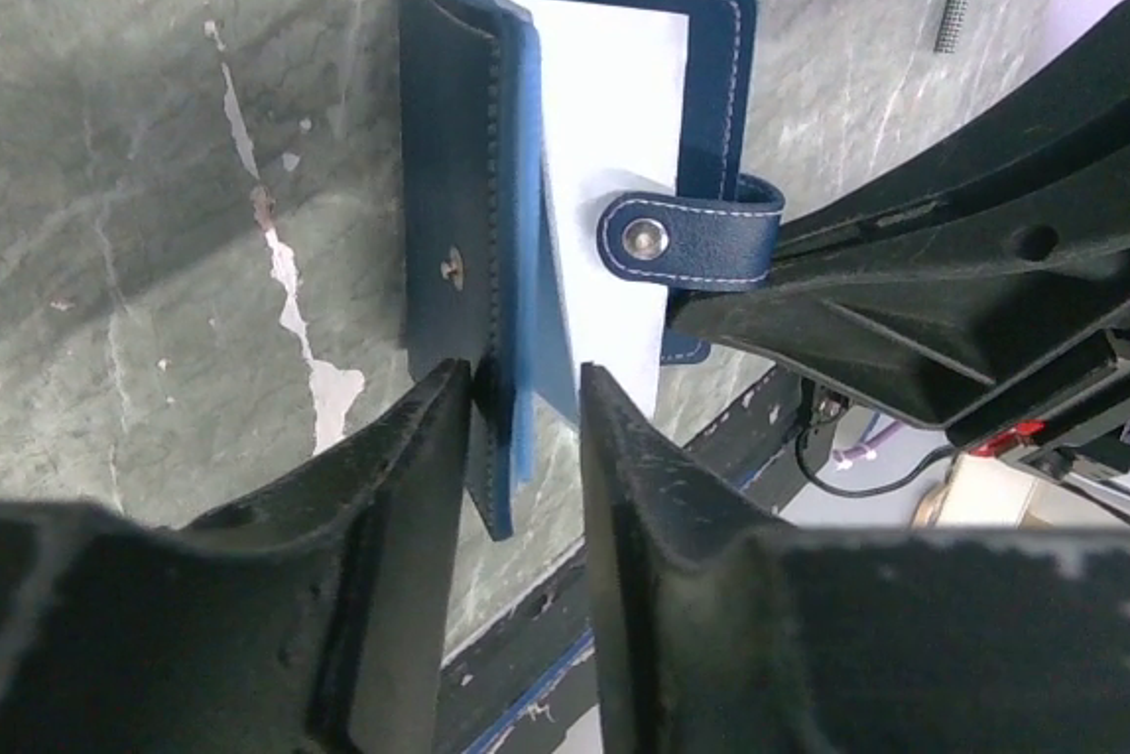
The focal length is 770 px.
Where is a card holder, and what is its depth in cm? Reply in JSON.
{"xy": [493, 276], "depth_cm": 13.6}
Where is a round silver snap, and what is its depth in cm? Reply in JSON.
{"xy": [646, 241], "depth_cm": 16.3}
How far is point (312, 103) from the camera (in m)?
0.173
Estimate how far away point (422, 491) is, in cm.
9.6
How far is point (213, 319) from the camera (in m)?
0.172
